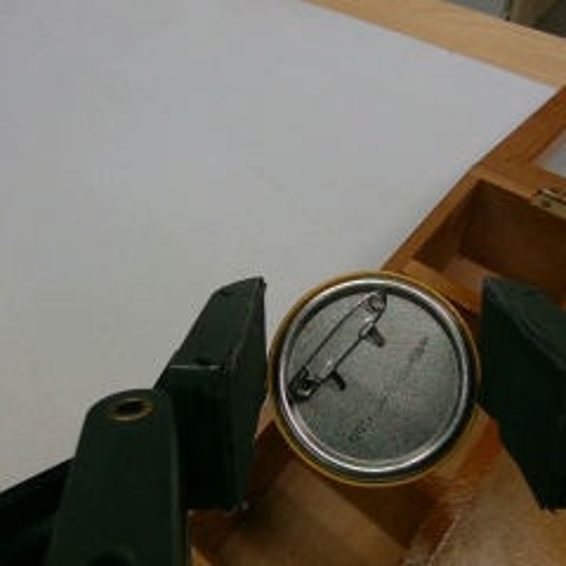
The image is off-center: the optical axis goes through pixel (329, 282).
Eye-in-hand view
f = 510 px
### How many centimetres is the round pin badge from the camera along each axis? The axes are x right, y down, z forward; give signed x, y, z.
(0.8, 1.5, 8.7)

